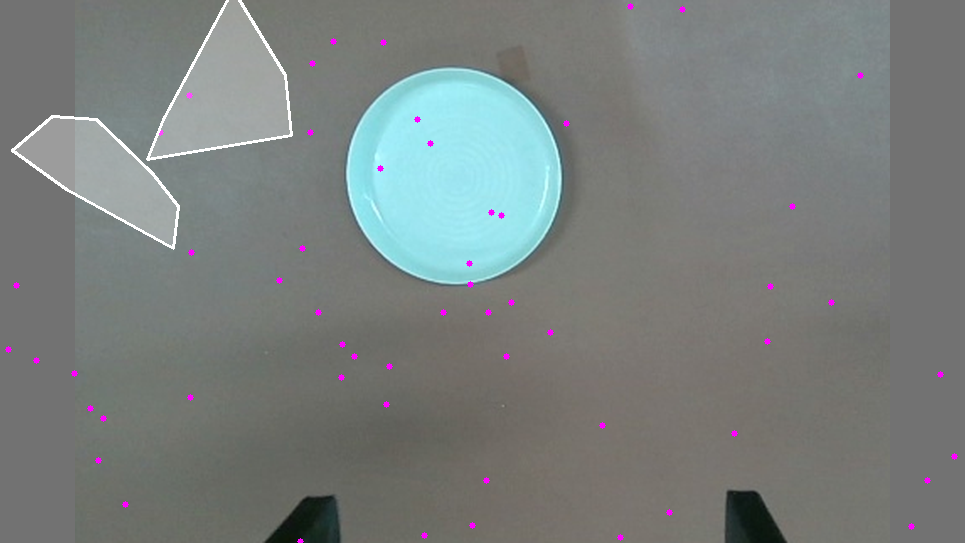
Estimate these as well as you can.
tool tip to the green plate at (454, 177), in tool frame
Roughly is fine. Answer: left: 4 inches, up: 4 inches, forward: 17 inches
